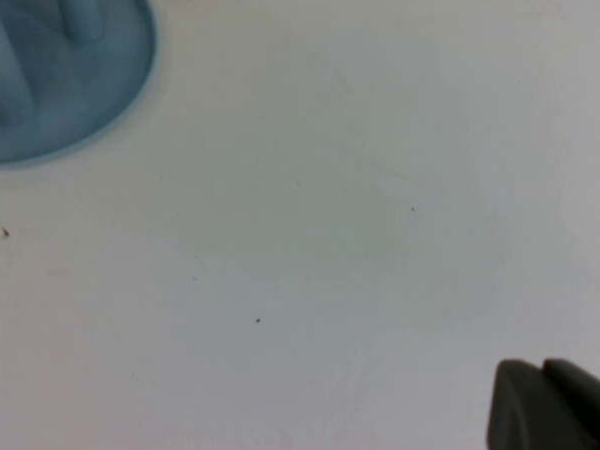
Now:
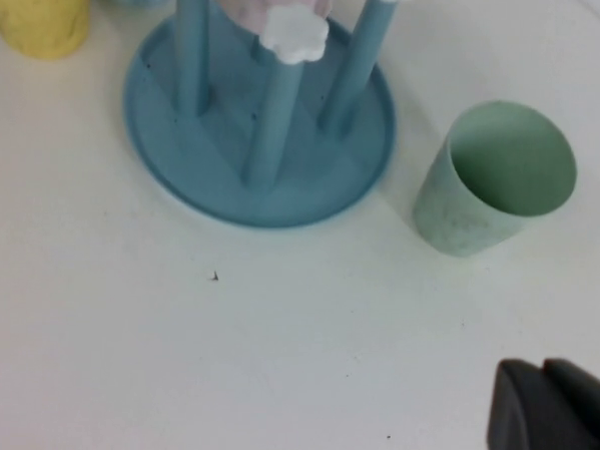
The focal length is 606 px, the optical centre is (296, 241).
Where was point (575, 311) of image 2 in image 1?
[402, 124]
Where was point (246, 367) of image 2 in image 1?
[78, 308]
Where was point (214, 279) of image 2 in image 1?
[5, 236]
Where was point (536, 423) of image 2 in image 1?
on the gripper
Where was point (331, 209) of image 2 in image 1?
[112, 114]
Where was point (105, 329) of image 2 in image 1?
out of view
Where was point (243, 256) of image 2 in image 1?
[31, 197]
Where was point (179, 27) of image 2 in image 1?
out of view
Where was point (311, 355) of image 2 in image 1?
[148, 268]
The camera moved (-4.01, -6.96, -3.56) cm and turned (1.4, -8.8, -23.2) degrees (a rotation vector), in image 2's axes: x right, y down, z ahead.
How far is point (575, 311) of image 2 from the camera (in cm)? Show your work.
Match in image 1: (402, 124)
Lens distortion: small
Corrected for the turn = (402, 124) rotated by (-1.4, 8.8, 23.2) degrees = (535, 206)
Parallax in y = 206 - 311 = -105 px
Pixels from centre = 206 - 241 = -35 px
Depth = (focal length * move down - pixels from centre * move ahead) / parallax = (606 * (-6.96) - (-35) * (-3.56)) / (-105) = (-4217.76 - 124.6) / (-105) = -4342.36 / (-105) = 41.4 cm
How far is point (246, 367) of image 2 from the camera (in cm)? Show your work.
Match in image 1: (78, 308)
Lens distortion: small
Corrected for the turn = (78, 308) rotated by (-1.4, 8.8, 23.2) degrees = (165, 250)
Parallax in y = 250 - 367 = -117 px
Pixels from centre = 250 - 241 = 9 px
Depth = (focal length * move down - pixels from centre * move ahead) / parallax = (606 * (-6.96) - 9 * (-3.56)) / (-117) = (-4217.76 - (-32.04)) / (-117) = -4185.72 / (-117) = 35.8 cm
